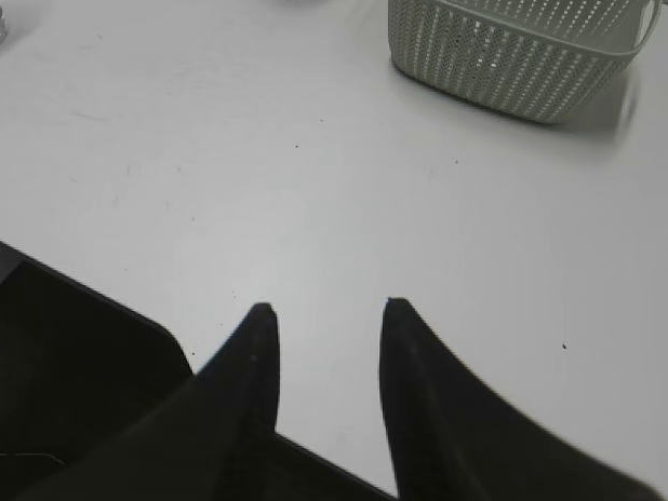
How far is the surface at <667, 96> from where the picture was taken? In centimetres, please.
48.1 cm
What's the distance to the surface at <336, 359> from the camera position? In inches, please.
13.2 in
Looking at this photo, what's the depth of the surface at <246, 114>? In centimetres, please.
43.3 cm
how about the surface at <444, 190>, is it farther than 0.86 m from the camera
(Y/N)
N
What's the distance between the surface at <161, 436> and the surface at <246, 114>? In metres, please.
0.390 m
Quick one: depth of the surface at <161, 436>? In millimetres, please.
71 mm
